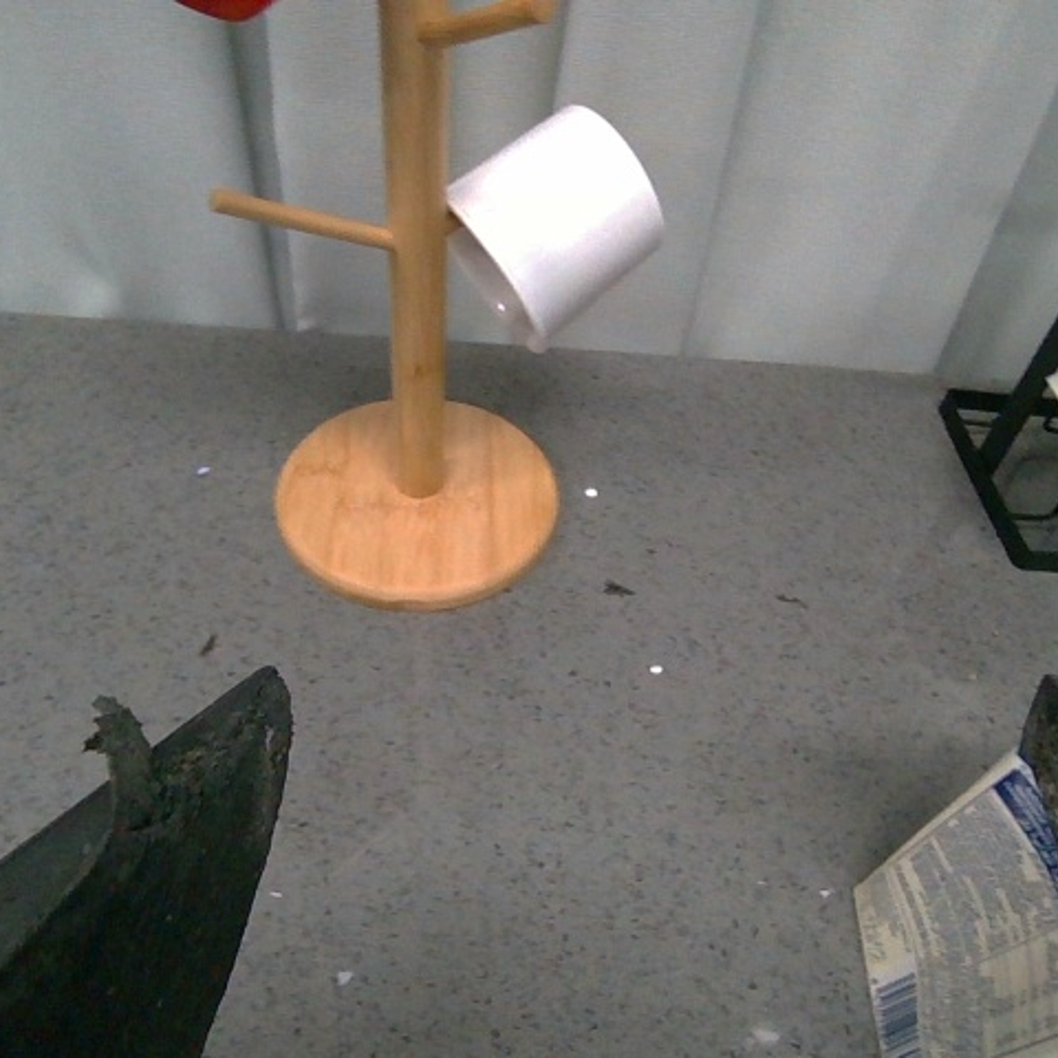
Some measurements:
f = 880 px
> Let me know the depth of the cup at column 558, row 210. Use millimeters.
Maybe 315 mm.
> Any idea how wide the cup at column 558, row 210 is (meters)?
My estimate is 0.06 m.
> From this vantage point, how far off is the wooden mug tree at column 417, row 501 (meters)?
It's roughly 0.40 m from the lens.
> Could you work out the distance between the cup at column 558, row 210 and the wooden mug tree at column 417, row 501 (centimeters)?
roughly 15 cm
